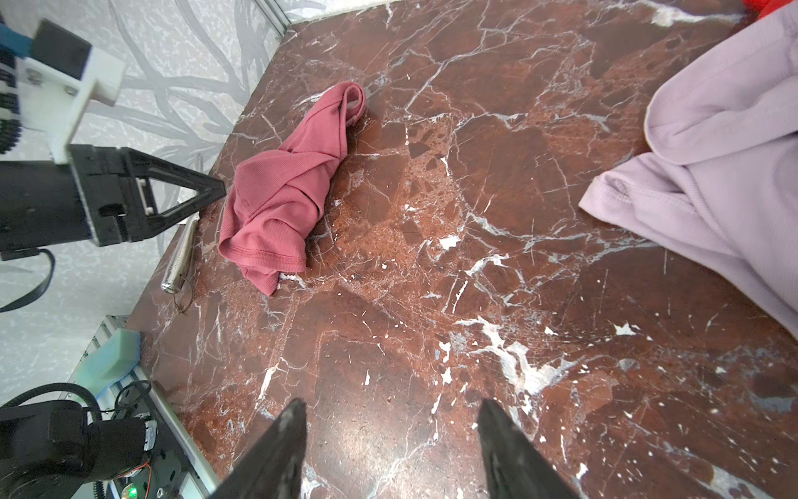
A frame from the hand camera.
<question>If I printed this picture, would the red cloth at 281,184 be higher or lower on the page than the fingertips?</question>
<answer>higher</answer>
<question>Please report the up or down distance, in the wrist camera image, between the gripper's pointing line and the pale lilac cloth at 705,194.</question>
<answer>up 0.032 m</answer>
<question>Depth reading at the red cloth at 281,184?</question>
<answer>0.349 m</answer>
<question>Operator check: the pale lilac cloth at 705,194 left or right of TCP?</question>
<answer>right</answer>
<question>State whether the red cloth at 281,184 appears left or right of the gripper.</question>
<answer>left</answer>
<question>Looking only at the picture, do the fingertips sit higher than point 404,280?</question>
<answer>no</answer>
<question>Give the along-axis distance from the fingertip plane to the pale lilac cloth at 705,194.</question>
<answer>0.128 m</answer>
